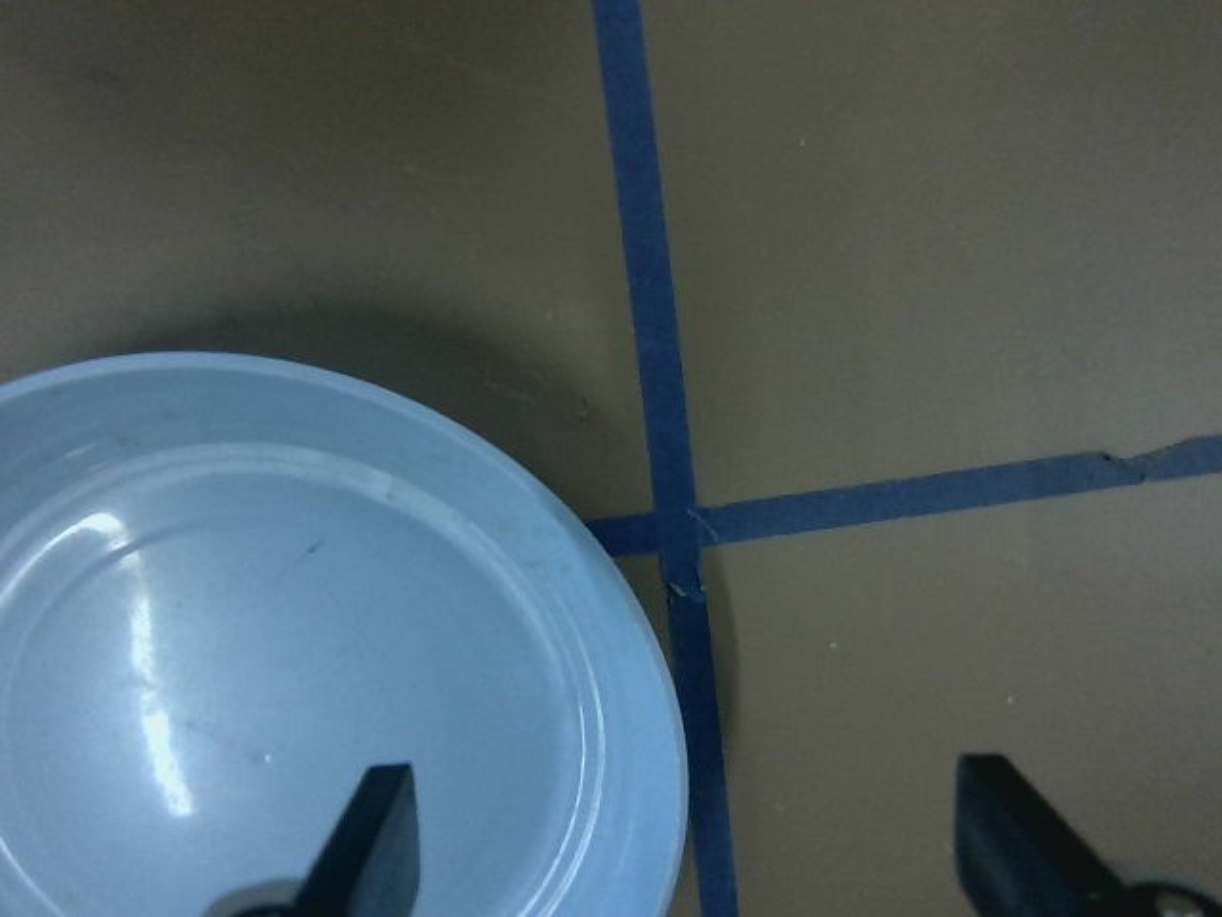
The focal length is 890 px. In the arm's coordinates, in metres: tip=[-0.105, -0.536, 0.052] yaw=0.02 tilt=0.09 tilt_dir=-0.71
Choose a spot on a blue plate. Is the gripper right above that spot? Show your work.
Blue plate: pixel (281, 583)
Spot straight below the gripper: (662, 707)
Offset right in the picture ≈ -0.084 m
Offset up in the picture ≈ 0.025 m
Picture right, in the arm's axes = (cos(yaw), sin(yaw)) = (cos(0.02), sin(0.02)) = (1.000, 0.020)
Picture up, in the arm's axes = (-sin(yaw), cos(yaw)) = (-0.020, 1.000)
Move = offset right × picture right + offset up × picture up = -0.084 × (1.000, 0.020) + 0.025 × (-0.020, 1.000) = (-0.085, 0.023) m
New position = tip + move = (-0.105, -0.536) + (-0.085, 0.023) = (-0.190, -0.513) m
Length of the move = √((-0.085)² + 0.023²) = 0.088 m
Lined up (within 0.02 m)? 0.088 ≥ 0.02, so no
